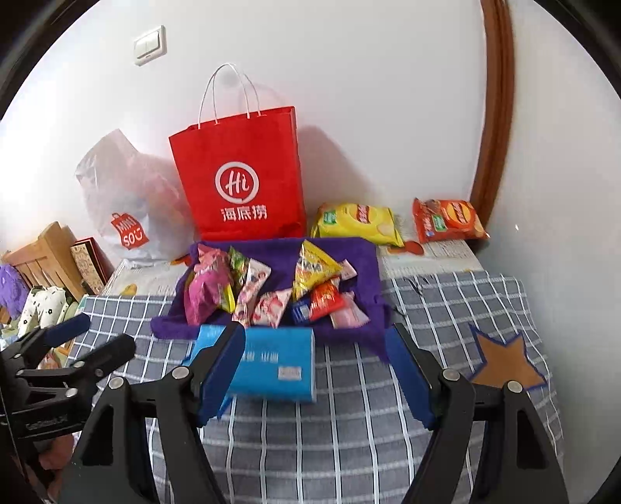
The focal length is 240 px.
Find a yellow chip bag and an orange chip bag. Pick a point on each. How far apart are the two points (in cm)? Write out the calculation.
Yellow chip bag: pixel (348, 219), depth ≈ 49.0 cm
Orange chip bag: pixel (438, 219), depth ≈ 48.9 cm
Gap in the image plane ≈ 21.3 cm
Depth gap = 49.0 − 48.9 = 0.1 cm
Straight-line distance = √(gap in the image plane² + depth gap²) = √(21.3² + 0.1²) = 21.3 cm
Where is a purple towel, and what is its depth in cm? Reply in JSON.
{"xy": [281, 252], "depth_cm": 46.4}
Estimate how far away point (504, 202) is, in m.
0.449
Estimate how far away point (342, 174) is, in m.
0.521
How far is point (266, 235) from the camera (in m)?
0.473
